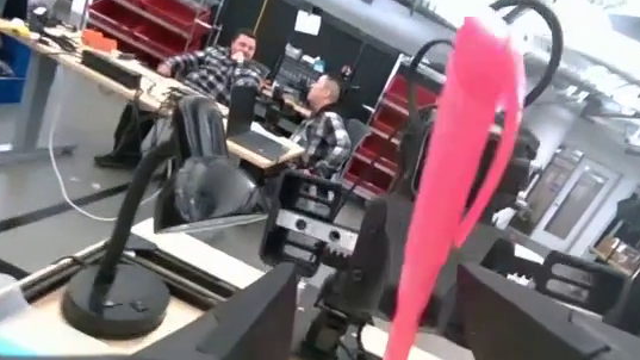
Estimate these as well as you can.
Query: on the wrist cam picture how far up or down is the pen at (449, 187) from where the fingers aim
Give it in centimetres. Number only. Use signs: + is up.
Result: +3.1
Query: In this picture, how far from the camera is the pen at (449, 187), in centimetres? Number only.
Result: 8.9
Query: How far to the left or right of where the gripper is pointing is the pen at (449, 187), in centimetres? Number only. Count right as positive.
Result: +1.4
